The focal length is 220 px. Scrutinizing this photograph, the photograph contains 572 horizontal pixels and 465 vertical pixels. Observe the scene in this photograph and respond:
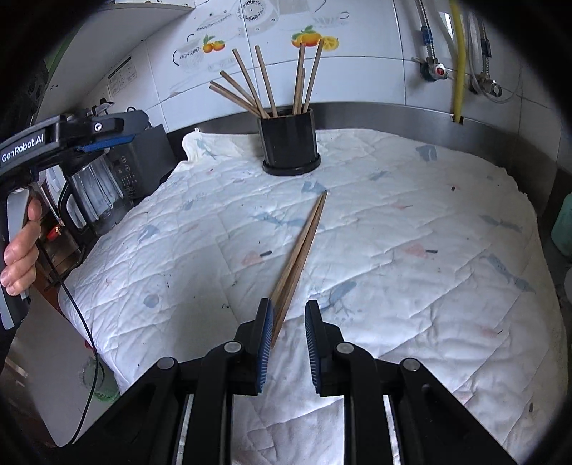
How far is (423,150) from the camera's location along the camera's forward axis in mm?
343

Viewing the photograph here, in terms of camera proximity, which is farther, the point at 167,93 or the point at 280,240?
the point at 167,93

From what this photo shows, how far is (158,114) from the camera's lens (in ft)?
1.664

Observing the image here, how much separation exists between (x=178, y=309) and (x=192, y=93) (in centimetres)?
55.8

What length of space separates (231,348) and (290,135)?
34.1cm

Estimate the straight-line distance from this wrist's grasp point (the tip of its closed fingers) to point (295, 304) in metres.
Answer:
0.055

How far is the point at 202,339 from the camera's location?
168 mm

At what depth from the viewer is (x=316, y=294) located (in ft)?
0.616

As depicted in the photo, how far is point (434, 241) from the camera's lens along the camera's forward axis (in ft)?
0.676

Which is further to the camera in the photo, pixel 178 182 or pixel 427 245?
pixel 178 182

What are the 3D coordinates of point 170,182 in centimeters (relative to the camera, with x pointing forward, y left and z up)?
(46.9, 28.5, 15.8)

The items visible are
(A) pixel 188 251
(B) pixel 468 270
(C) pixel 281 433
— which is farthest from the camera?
(A) pixel 188 251

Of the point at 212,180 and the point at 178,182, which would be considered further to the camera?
the point at 178,182

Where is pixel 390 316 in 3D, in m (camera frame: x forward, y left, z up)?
(0.157, -0.083, -0.056)

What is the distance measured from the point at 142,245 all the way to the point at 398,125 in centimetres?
52.4

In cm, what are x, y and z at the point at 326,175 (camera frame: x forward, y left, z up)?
(35.7, -6.7, 12.3)

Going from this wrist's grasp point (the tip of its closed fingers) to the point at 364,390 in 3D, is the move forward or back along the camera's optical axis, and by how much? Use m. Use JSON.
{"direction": "back", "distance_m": 0.075}

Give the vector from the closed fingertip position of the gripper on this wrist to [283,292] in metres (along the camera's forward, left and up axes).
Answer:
(0.062, 0.004, -0.004)

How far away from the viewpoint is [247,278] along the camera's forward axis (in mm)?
214

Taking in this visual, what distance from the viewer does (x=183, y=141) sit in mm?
483

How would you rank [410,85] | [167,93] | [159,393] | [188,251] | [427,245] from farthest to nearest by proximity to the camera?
[167,93], [410,85], [188,251], [427,245], [159,393]

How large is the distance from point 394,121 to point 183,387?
498 mm

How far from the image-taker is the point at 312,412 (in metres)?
0.115

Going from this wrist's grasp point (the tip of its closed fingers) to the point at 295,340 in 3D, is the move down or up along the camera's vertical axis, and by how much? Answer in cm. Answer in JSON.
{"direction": "down", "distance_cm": 3.5}

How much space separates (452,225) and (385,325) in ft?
0.574

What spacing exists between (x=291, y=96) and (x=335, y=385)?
0.517 m

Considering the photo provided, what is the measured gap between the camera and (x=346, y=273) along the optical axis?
0.651ft
